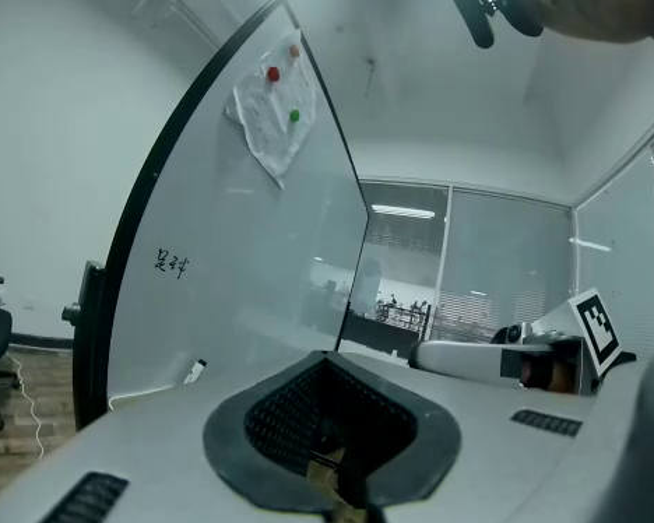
[request] What distance separates point column 218, row 245 from the camera? Give it in cm.
[reply] About 30.9 centimetres
[request] I need the actual distance from point column 507, row 228 to point column 308, row 172, not the on-screen one. Give it in cm.
[reply] About 192.6 centimetres
[request] distance camera point column 186, row 185
Give it in cm.
[reply] About 23.2 centimetres
[request] From where this photo was taken, how far away is point column 450, row 169? Give it in cm.
[reply] About 175.9 centimetres
[request] Out of point column 308, row 172 and point column 506, row 320, which one is the farther away?
[reply] Point column 506, row 320
[request] What margin of depth does point column 507, row 228 have over point column 154, row 237? Give it in cm.
[reply] About 131.1 centimetres
[request] Kindly provide the distance between point column 506, row 320 and point column 218, row 245. Give it in cm.
[reply] About 206.7 centimetres
